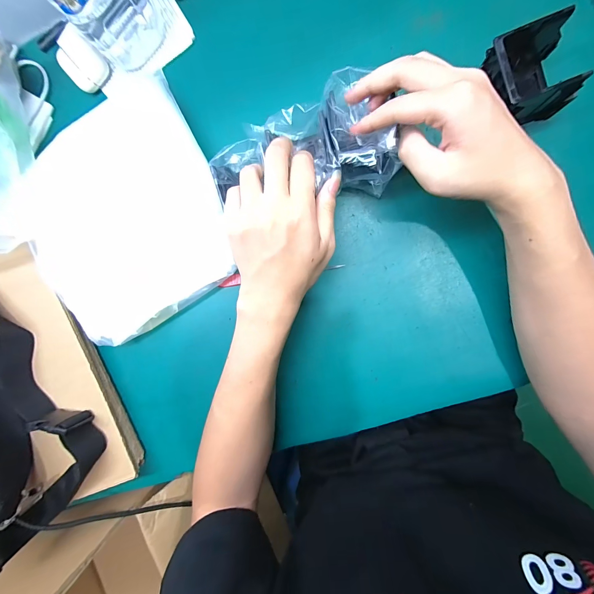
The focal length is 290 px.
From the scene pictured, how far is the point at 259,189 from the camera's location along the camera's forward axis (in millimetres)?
250

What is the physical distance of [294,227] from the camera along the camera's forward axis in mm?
242

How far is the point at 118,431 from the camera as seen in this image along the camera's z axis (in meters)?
0.35

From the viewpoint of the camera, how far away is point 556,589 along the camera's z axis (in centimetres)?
18.4

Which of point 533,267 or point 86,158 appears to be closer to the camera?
point 533,267

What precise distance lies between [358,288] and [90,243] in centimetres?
34.9

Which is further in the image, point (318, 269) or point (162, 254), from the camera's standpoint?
point (162, 254)

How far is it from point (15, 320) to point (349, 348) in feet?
1.35

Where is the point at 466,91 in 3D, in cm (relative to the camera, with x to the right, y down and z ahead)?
(10.8, -13.2, 18.6)

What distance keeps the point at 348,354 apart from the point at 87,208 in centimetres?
37.4

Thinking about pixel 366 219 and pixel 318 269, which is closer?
pixel 318 269

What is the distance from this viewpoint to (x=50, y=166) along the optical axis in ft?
1.10

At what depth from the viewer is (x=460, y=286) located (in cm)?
31.1

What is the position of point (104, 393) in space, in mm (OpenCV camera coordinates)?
(-235, 117, 354)

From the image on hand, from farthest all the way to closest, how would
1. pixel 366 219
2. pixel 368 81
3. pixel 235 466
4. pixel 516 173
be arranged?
pixel 366 219, pixel 235 466, pixel 368 81, pixel 516 173

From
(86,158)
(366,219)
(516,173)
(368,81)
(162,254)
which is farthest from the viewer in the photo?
(162,254)

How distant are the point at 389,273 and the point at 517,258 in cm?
11.4

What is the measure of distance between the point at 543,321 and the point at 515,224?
9.1cm

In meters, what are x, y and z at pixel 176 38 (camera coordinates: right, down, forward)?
(-0.139, -0.300, 0.336)

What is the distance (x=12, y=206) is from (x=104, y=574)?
2.678 ft

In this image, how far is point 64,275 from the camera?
0.36 metres

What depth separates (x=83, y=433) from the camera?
13.36 inches

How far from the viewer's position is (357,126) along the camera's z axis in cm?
24.3
